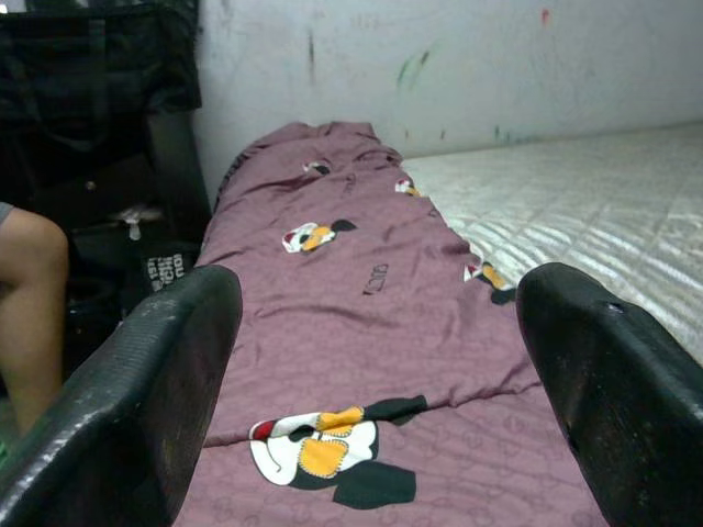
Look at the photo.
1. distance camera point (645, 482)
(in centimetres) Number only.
6.2
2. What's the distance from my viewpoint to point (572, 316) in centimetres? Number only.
7.7
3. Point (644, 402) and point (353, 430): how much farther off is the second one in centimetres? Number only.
28.7
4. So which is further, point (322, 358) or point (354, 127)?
point (354, 127)
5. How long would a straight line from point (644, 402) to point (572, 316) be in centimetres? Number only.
2.0
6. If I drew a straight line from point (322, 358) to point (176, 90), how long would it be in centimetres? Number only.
82.2
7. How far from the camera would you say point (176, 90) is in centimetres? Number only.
99.9
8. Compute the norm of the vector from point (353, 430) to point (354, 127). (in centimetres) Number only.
113.6
